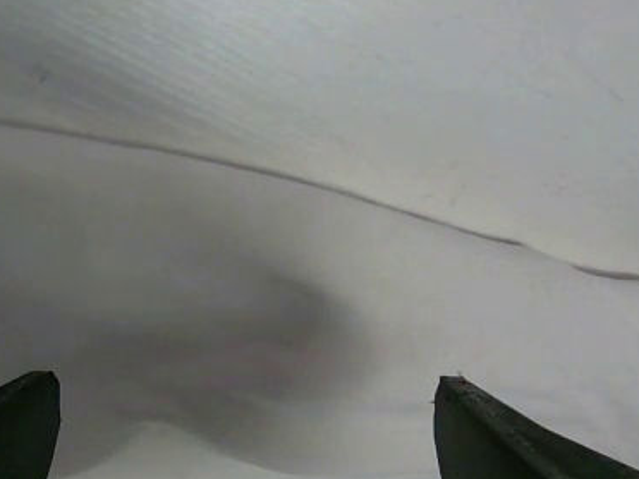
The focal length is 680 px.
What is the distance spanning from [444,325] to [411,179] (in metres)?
0.054

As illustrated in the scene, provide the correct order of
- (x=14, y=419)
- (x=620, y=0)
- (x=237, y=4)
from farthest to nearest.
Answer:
(x=620, y=0), (x=237, y=4), (x=14, y=419)

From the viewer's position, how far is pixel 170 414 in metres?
0.193

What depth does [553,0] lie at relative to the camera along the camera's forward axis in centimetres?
17.5

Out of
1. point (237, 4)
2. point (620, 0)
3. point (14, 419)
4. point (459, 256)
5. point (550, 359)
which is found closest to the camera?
point (14, 419)

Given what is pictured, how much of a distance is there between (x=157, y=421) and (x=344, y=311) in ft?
0.210

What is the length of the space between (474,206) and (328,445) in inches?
3.60

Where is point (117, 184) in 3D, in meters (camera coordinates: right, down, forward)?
(-0.047, -0.013, 0.156)

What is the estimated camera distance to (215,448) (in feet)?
0.673

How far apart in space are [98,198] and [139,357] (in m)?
0.048

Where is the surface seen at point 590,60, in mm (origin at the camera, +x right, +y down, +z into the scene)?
(70, -46, 187)

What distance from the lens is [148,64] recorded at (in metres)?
0.147

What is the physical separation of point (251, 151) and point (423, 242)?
60 mm

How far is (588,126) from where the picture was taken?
19.7 centimetres

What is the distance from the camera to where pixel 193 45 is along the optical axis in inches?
5.86

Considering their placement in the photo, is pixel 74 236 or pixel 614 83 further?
pixel 614 83

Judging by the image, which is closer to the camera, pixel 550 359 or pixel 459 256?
pixel 459 256

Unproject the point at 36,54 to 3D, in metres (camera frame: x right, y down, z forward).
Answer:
(-0.058, -0.038, 0.138)

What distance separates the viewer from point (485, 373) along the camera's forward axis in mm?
231

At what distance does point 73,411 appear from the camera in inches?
7.09

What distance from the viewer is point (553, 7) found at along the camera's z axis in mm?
176

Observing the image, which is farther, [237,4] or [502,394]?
[502,394]
